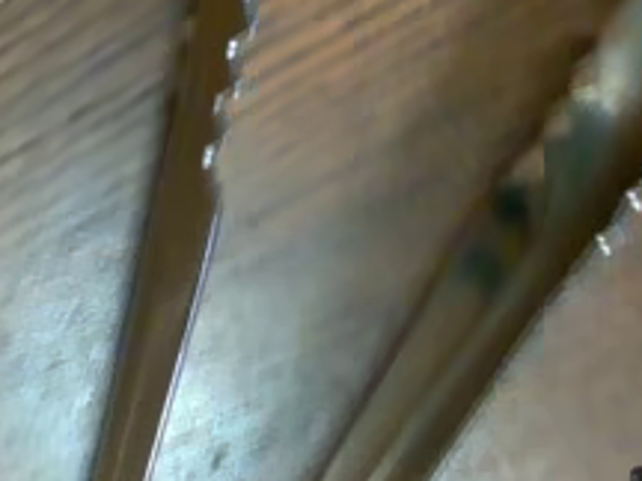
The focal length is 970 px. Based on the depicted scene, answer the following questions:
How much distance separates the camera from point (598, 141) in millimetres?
100

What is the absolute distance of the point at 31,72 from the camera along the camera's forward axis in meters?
0.09

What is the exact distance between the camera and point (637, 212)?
0.346 ft

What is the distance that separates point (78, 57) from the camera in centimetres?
8.8

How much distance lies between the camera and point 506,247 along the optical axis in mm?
107

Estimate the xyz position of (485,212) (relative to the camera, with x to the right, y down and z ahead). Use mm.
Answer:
(16, -3, 104)

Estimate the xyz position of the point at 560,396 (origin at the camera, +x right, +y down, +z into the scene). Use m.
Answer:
(0.027, 0.018, 0.121)

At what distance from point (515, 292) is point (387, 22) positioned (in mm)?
36

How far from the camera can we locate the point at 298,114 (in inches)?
3.72

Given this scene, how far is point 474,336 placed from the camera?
114mm

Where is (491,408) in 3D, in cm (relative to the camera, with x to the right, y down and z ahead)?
(2.0, 2.0, 12.2)

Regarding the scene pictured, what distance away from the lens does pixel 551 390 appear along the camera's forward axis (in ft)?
0.40

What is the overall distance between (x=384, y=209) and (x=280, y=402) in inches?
1.18

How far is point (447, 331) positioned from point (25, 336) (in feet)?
0.16

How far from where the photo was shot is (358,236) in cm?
10.4

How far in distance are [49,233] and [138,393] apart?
0.083 ft

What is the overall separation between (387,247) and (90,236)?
0.104 feet
